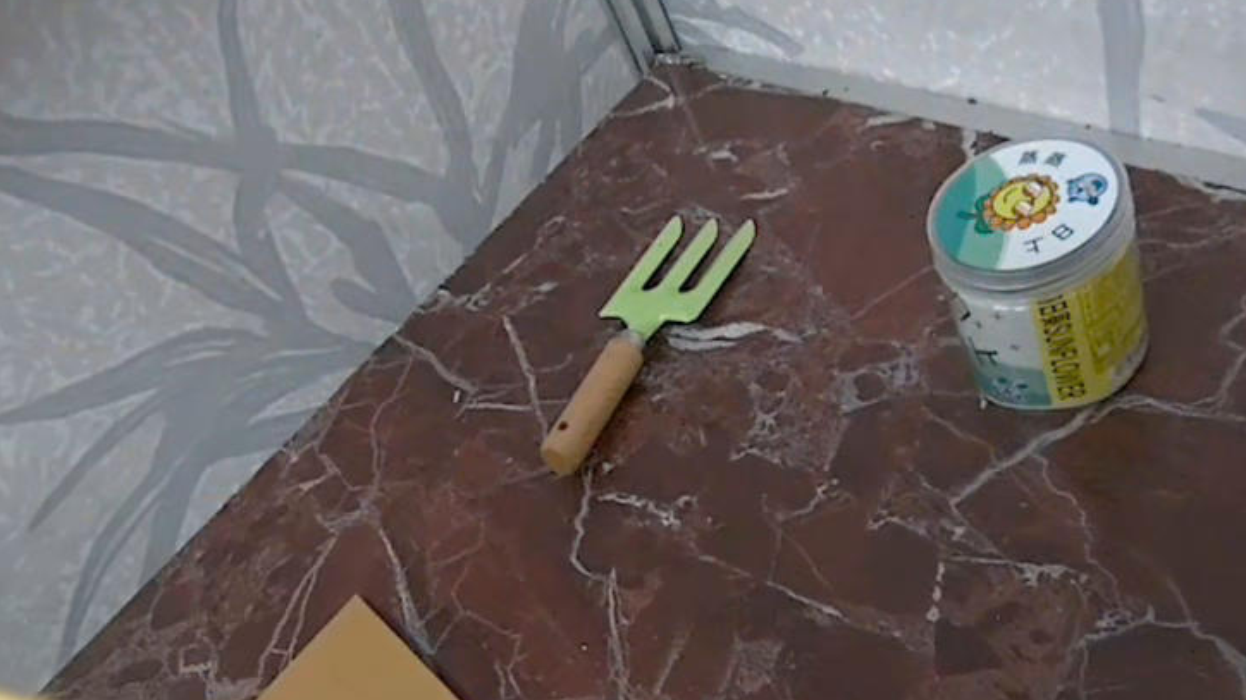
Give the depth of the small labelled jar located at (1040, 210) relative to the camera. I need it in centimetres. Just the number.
49.0

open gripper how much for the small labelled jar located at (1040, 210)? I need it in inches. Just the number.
3.1

